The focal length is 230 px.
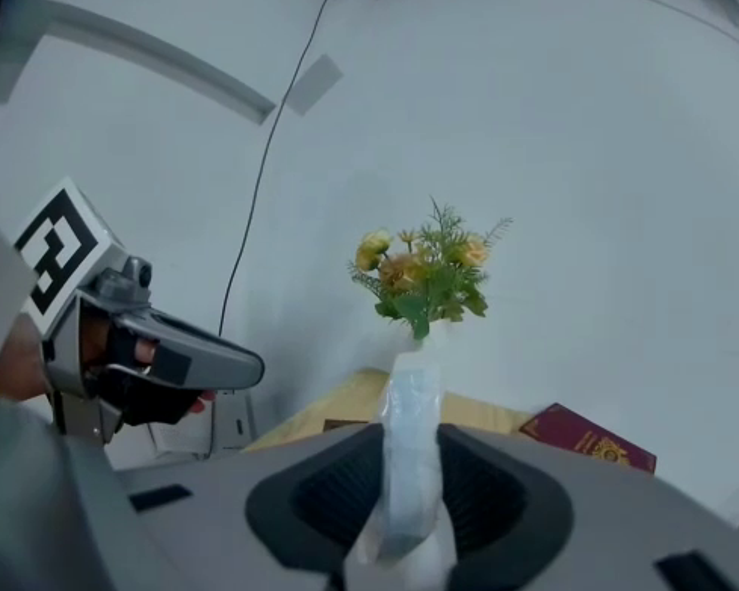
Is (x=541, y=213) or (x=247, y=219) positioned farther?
(x=247, y=219)

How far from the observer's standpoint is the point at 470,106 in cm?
42.1

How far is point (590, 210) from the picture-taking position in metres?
0.307

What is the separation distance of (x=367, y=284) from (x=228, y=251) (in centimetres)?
57.2

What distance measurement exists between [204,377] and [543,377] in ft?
1.697

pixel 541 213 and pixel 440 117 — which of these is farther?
pixel 440 117

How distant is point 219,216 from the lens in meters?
0.628

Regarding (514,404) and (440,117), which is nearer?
(514,404)

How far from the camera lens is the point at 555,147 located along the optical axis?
0.334 metres

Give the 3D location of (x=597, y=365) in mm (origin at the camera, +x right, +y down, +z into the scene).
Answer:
(437, 130, 298)

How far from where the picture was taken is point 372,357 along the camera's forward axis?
0.559 meters

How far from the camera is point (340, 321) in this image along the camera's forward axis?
1.995 feet

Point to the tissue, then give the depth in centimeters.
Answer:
(411,443), 9.8 centimeters

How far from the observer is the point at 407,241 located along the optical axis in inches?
9.86

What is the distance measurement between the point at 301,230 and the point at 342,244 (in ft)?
0.546

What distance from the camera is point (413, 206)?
498 mm

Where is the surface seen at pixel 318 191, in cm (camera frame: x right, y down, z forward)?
(-15.5, -30.5, 64.7)

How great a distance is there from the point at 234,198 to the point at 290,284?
323 mm
